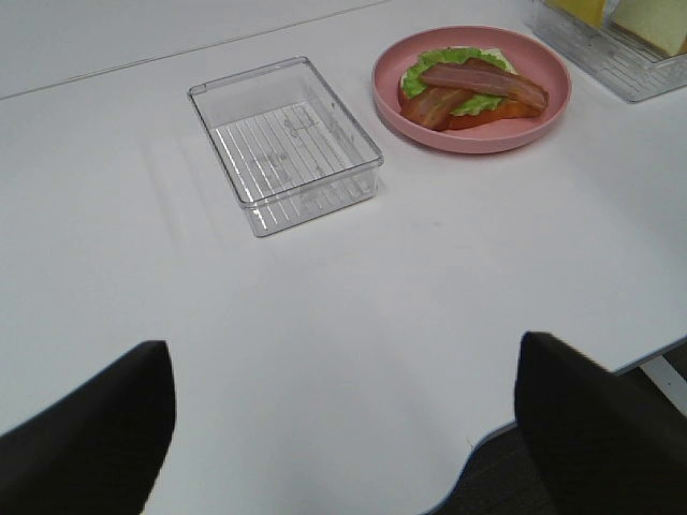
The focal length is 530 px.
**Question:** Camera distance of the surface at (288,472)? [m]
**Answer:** Maybe 0.337 m.

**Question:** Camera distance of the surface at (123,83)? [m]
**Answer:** Maybe 0.637 m.

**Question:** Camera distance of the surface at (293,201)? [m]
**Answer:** Maybe 0.459 m.

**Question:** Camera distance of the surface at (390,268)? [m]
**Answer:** Maybe 0.441 m.

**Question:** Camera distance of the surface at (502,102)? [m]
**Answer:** Maybe 0.544 m.

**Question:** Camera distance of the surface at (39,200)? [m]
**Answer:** Maybe 0.510 m.

